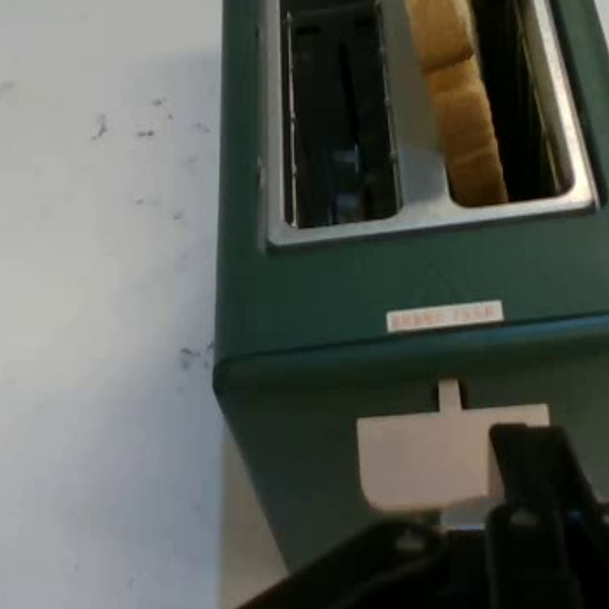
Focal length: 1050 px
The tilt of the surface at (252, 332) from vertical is 83 degrees.
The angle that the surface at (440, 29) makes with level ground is 65 degrees.
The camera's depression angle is 53 degrees.
